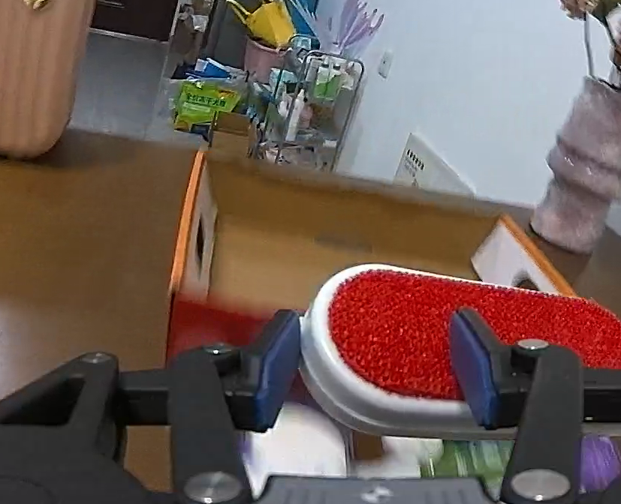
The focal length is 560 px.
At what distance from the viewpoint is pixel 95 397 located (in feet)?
0.29

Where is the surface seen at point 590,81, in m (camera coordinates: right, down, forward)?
(0.386, -0.232, 0.683)

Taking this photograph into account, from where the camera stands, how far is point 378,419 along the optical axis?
14.0 centimetres

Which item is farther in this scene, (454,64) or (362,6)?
(362,6)

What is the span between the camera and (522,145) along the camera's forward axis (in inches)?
48.35

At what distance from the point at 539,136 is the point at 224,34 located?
2.34 m

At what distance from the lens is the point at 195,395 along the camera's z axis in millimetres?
90

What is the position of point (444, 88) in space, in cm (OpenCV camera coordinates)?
(39.8, -49.1, 160.0)

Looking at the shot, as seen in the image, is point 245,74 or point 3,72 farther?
point 245,74

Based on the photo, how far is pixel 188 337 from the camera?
0.34 meters

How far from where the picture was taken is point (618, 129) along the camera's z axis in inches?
25.93

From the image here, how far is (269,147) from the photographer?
2.41 m

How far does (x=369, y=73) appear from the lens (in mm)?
2143

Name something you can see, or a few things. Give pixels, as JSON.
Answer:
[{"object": "open red cardboard box", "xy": [202, 233]}]

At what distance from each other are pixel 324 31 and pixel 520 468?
2.94 meters

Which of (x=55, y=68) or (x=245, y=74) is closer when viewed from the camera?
(x=55, y=68)

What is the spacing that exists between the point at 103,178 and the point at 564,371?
21.91 inches

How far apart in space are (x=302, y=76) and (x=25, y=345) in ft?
6.46
